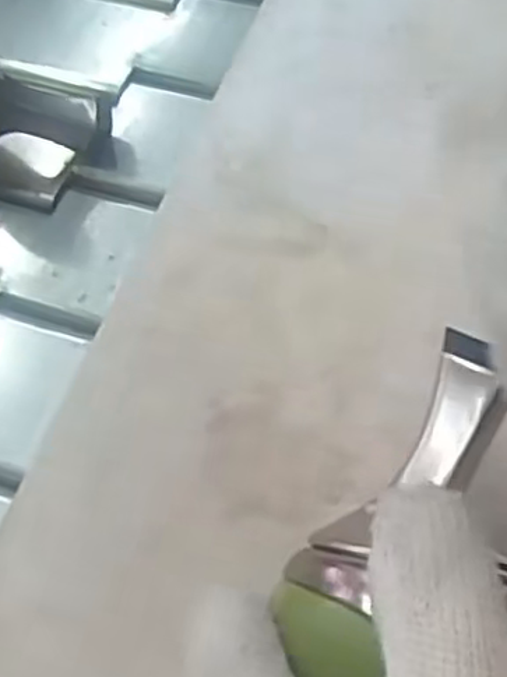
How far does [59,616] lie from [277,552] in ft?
0.20

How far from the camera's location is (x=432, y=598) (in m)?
0.16

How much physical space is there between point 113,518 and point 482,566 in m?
0.12

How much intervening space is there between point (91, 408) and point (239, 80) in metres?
0.14

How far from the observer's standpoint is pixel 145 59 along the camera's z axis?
410 millimetres

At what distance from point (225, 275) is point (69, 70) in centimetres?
19.0

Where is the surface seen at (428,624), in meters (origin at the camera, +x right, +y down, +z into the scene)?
(0.032, 0.051, 0.161)

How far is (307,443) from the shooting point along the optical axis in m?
0.26

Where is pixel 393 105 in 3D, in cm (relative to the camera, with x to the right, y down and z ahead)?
(5.1, -8.5, 30.8)

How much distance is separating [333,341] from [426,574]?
112mm

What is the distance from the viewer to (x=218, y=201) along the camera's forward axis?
0.30 m

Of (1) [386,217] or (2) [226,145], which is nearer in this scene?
(1) [386,217]

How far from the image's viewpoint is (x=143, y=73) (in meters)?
0.41

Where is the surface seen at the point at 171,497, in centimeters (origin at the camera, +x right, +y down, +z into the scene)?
(-2.3, 4.4, 25.6)

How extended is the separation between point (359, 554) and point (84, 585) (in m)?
0.09

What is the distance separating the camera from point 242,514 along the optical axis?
0.25 meters

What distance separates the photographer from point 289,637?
0.642 feet

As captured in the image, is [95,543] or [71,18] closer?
[95,543]

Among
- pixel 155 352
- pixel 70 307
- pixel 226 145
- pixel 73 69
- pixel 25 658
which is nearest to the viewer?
pixel 25 658

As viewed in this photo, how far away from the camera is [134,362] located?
0.28m

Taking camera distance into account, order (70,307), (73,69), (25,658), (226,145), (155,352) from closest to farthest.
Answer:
(25,658), (155,352), (226,145), (70,307), (73,69)

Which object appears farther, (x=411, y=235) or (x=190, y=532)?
(x=411, y=235)

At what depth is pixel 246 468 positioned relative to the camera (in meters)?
0.26
